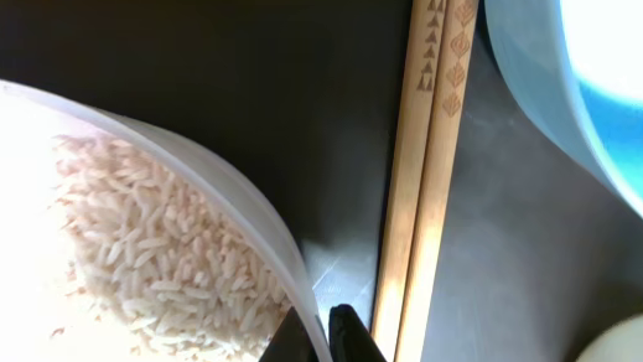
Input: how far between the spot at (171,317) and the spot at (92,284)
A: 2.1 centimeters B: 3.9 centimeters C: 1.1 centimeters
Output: A: 2.1 centimeters
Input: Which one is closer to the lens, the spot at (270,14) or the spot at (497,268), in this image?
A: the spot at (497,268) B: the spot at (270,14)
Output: B: the spot at (270,14)
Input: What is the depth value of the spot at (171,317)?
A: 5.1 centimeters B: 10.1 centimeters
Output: B: 10.1 centimeters
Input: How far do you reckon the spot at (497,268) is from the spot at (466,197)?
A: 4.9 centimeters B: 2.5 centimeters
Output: B: 2.5 centimeters
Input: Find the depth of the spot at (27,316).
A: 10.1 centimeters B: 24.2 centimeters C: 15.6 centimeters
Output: A: 10.1 centimeters
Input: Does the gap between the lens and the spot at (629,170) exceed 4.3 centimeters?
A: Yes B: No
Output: A: Yes
